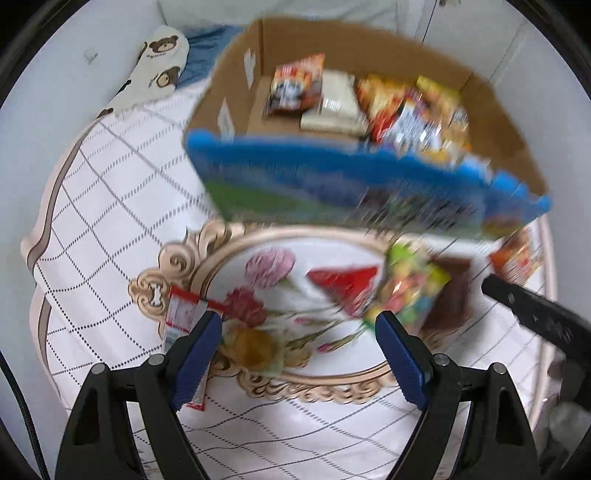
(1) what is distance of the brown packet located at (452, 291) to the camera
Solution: Looking through the camera, the brown packet located at (452, 291) is about 19.2 cm away.
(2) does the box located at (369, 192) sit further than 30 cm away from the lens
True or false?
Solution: False.
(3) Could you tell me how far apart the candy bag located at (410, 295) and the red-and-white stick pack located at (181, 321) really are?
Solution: The red-and-white stick pack located at (181, 321) lies at a distance from the candy bag located at (410, 295) of about 21.3 cm.
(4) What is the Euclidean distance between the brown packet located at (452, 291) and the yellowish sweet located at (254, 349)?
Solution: Between the brown packet located at (452, 291) and the yellowish sweet located at (254, 349), the distance is 20.6 cm.
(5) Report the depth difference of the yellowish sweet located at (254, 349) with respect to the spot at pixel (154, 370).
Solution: The depth gap between the spot at pixel (154, 370) and the farther yellowish sweet located at (254, 349) is 12.5 cm.
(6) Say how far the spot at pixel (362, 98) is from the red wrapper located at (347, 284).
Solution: distance from the spot at pixel (362, 98) to the red wrapper located at (347, 284) is roughly 21.4 cm
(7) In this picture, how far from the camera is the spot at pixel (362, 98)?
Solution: In camera coordinates, the spot at pixel (362, 98) has a depth of 22.0 cm.
